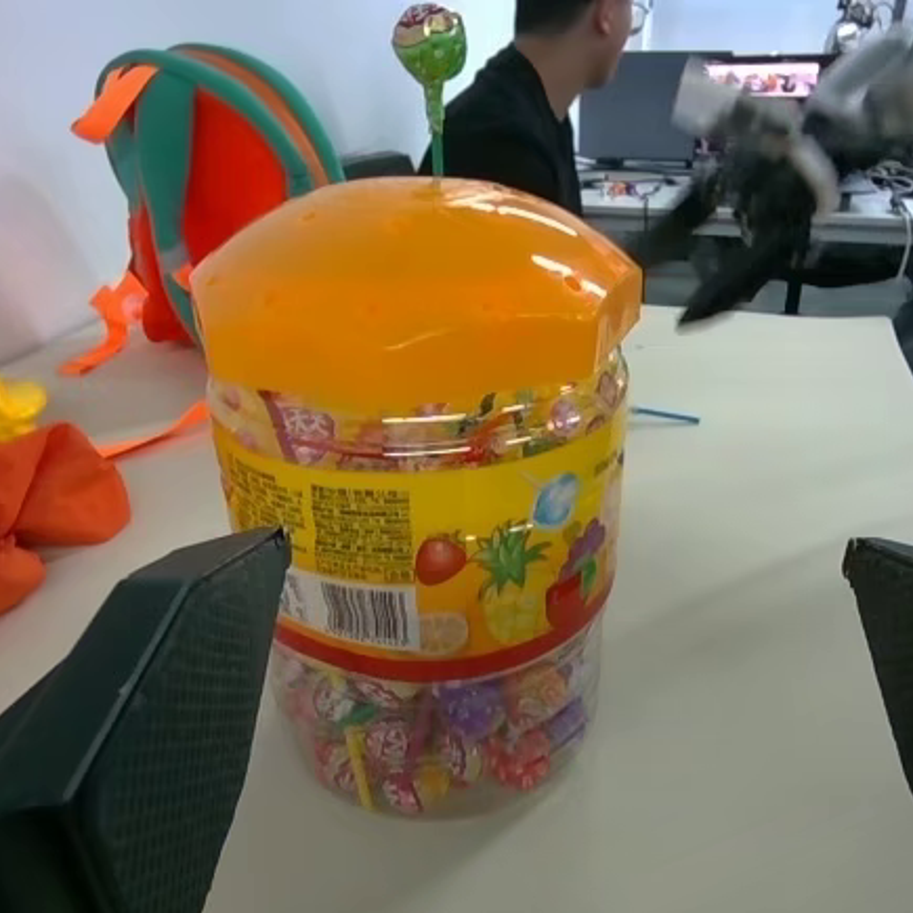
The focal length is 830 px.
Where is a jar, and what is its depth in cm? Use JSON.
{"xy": [420, 376], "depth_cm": 20.6}
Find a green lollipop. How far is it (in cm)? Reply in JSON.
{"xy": [429, 47], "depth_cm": 29.0}
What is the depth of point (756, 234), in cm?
40.3
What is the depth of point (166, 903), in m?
0.067
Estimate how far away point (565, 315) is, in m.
0.213
